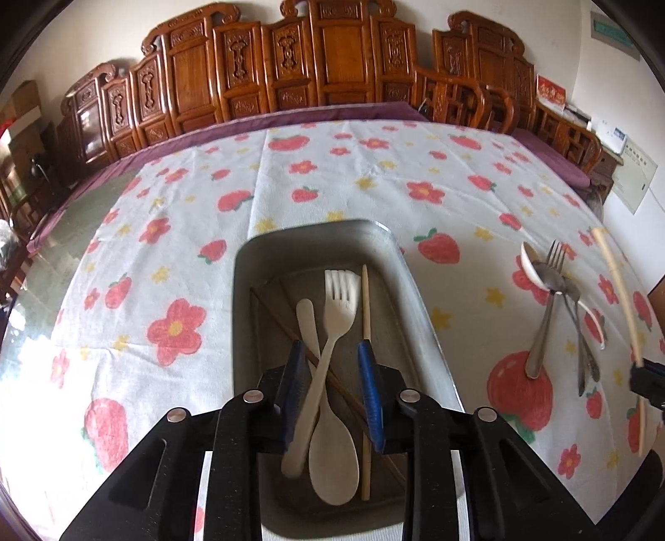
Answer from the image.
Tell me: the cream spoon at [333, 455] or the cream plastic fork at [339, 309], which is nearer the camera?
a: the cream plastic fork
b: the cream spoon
b: the cream spoon

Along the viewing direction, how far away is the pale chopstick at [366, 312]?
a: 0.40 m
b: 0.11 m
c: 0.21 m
c: 0.21 m

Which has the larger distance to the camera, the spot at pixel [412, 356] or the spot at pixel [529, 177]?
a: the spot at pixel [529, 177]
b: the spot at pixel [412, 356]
a: the spot at pixel [529, 177]

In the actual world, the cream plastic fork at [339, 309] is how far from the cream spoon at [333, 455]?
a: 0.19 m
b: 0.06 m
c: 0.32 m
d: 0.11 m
d: 0.11 m

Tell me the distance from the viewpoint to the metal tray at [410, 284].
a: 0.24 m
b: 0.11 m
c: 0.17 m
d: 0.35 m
c: 0.17 m

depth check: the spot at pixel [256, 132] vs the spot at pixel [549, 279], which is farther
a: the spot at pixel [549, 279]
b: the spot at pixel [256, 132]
b: the spot at pixel [256, 132]

